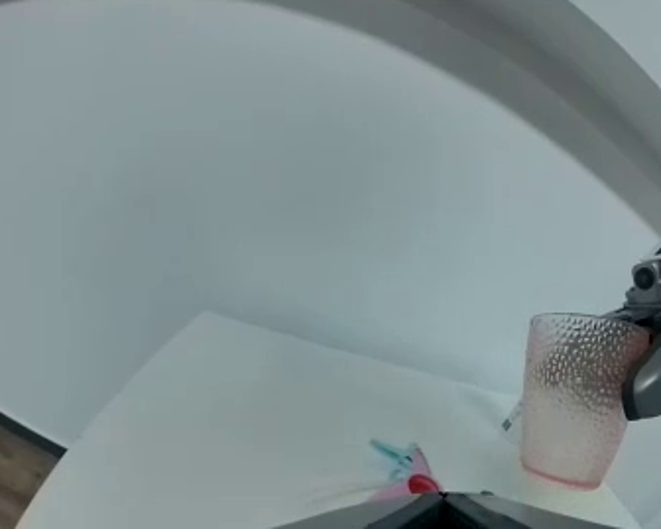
**How far from the camera would you say the cup is in centimeters? Format: JSON**
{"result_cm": 10.1}

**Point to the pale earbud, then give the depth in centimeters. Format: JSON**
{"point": null, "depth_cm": null}

